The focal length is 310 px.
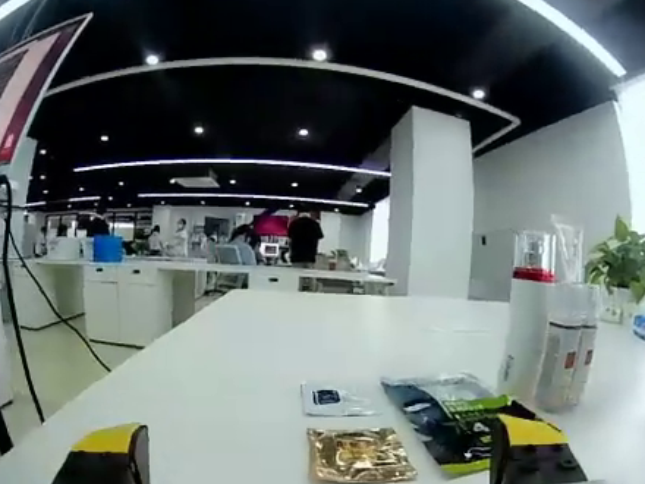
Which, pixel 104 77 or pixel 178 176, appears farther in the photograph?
pixel 178 176

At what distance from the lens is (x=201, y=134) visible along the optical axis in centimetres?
396.8

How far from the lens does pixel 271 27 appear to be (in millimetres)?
2062

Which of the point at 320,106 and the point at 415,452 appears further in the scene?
the point at 320,106

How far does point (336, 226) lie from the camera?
5037mm

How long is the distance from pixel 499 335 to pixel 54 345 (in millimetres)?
3041

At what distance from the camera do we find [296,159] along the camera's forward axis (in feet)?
15.081

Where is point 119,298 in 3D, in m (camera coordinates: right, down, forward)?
(-1.731, 0.427, 2.200)

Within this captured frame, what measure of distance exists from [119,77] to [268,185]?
298.3 cm

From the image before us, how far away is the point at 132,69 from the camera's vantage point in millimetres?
2235

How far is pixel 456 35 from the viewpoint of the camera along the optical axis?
1.903 meters

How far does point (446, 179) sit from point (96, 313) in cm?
344.9

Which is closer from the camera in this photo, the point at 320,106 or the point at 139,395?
the point at 139,395

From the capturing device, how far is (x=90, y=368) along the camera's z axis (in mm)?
1585

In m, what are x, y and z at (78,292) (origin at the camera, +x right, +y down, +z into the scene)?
(-2.674, 0.451, 2.590)

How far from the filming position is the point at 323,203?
502.9cm

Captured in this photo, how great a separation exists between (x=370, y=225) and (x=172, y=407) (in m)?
4.838

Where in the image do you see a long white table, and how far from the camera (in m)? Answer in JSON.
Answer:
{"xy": [271, 354], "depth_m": 0.352}
